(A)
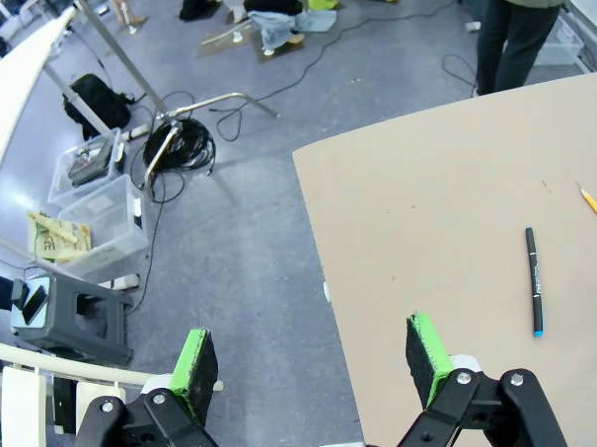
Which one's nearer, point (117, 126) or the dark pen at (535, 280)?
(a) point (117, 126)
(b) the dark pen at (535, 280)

(b) the dark pen at (535, 280)

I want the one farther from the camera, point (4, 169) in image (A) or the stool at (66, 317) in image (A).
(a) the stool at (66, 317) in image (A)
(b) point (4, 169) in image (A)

(b) point (4, 169) in image (A)

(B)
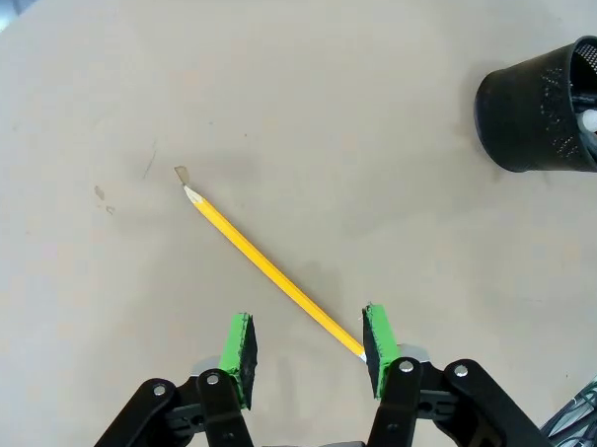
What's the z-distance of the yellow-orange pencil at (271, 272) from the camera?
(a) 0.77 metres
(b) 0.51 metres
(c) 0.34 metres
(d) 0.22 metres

(d) 0.22 metres

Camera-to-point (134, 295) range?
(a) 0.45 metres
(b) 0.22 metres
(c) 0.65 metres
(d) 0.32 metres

(b) 0.22 metres

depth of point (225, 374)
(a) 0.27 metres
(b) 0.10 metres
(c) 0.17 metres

(b) 0.10 metres

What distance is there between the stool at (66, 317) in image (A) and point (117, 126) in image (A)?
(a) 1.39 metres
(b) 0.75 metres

(a) 1.39 metres

